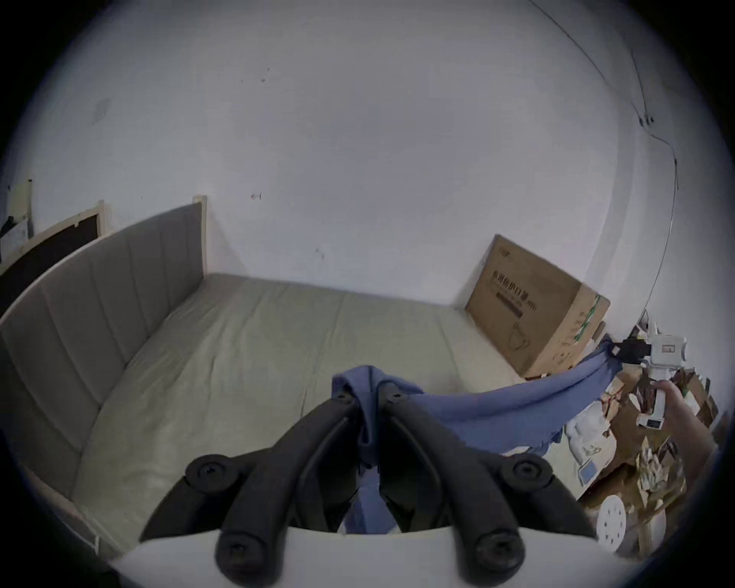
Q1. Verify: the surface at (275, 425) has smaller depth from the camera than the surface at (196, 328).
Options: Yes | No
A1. Yes

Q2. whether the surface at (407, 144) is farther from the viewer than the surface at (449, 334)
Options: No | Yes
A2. No

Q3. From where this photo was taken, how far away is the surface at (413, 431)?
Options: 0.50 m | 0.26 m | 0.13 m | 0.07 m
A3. 0.07 m

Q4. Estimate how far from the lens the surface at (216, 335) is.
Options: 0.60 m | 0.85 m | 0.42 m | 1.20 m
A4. 0.60 m

